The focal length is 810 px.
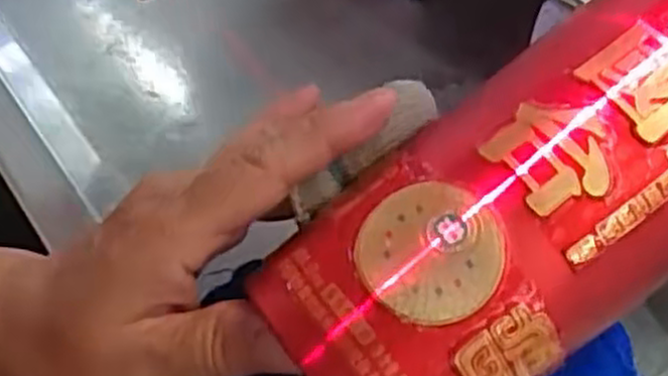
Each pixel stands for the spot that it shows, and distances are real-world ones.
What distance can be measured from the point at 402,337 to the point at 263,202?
0.06 metres

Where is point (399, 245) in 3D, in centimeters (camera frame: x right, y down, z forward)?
(1.8, 1.6, 21.7)

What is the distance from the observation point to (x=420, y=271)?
0.21 m

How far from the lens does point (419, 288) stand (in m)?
0.21

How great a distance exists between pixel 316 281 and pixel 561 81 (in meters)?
0.09

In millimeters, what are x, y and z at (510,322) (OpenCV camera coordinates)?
(47, 36, 215)

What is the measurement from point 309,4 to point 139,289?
0.935ft

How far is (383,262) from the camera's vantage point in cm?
21.6

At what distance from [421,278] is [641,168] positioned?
0.221ft

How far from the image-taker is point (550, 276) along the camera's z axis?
0.718 feet

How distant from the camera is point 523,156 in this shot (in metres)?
0.22

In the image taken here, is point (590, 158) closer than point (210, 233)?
Yes

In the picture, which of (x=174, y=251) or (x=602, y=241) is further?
(x=174, y=251)

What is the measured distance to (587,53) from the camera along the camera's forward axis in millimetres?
234

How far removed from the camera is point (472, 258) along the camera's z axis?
0.21 metres

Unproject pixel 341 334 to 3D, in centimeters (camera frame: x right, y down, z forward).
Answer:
(0.2, 3.8, 21.2)

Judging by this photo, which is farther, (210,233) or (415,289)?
(210,233)

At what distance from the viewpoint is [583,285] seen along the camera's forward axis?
224 millimetres

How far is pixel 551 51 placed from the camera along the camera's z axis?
24.2 centimetres

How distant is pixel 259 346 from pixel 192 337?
0.068ft
